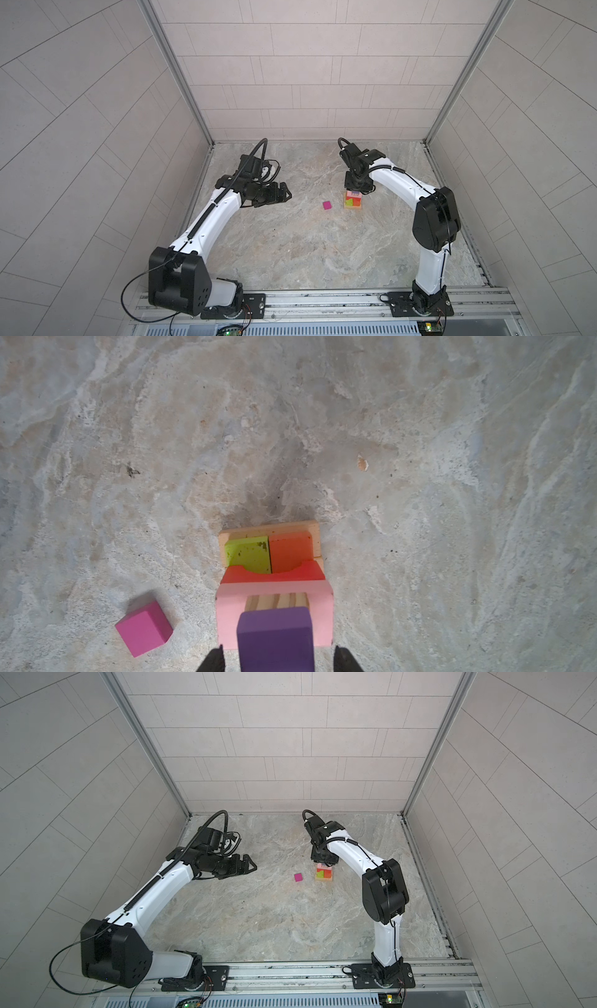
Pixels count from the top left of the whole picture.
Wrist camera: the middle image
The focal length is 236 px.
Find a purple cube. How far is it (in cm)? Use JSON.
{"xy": [277, 668], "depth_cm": 9.2}
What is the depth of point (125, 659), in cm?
20.6
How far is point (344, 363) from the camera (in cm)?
17.0
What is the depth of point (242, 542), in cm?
16.2
